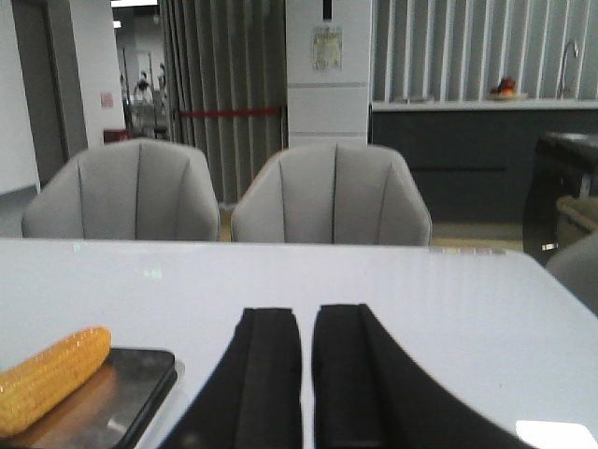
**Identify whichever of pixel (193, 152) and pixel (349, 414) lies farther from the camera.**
Pixel (193, 152).

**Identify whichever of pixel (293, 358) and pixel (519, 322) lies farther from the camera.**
Pixel (519, 322).

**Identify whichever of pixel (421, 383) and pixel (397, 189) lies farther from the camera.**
Pixel (397, 189).

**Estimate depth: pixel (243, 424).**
7.8 cm.

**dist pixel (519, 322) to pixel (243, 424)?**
60.5 cm.

